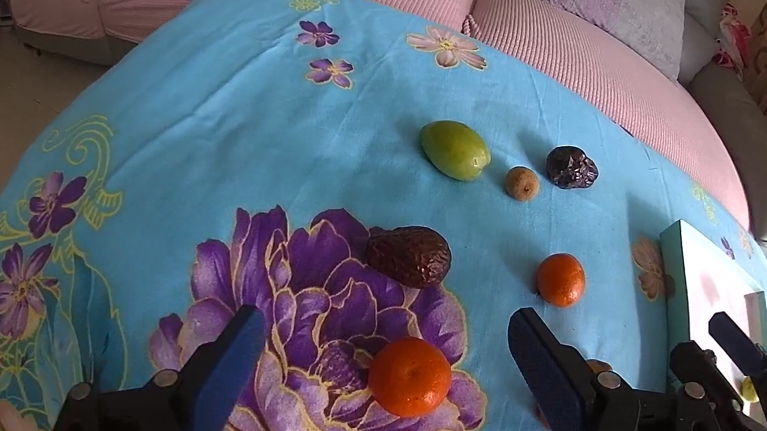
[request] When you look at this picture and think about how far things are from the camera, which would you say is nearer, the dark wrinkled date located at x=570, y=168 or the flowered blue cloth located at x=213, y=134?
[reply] The flowered blue cloth sits closer.
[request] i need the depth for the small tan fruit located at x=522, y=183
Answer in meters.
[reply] 0.23 m or so.
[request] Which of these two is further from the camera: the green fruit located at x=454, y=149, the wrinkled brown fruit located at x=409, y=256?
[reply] The green fruit, it's more distant.
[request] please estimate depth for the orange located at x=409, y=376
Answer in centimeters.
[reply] The depth is 13 cm.
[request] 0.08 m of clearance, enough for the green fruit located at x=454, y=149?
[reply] yes
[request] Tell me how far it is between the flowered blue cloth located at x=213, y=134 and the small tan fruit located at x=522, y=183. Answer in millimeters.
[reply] Approximately 218 mm.
